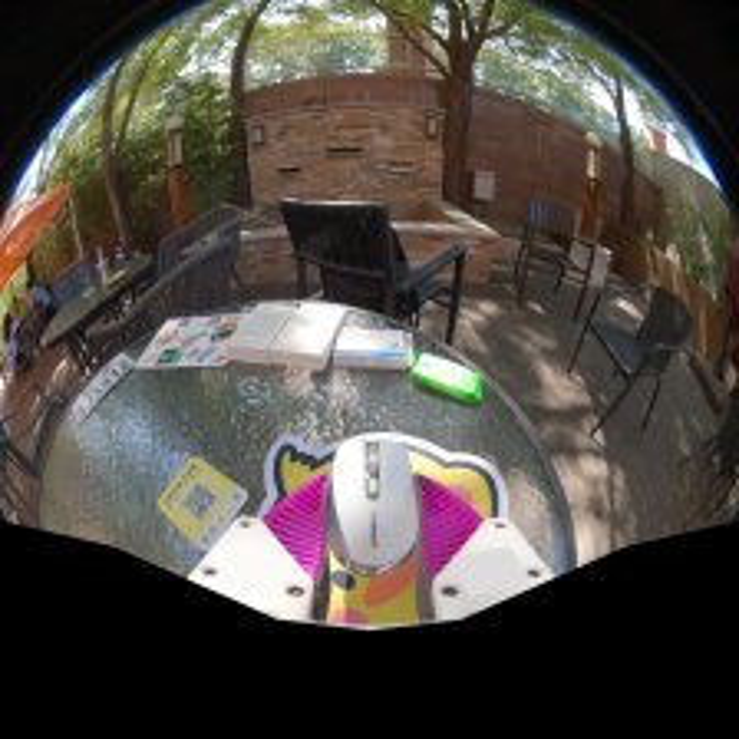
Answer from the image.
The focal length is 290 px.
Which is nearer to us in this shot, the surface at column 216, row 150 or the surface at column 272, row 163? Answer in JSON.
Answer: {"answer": "surface at column 216, row 150"}
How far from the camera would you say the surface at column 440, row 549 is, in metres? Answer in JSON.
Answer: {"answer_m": 0.08}
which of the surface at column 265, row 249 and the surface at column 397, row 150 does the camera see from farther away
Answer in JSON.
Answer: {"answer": "surface at column 397, row 150"}
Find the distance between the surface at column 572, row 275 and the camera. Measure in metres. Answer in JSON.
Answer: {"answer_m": 2.70}
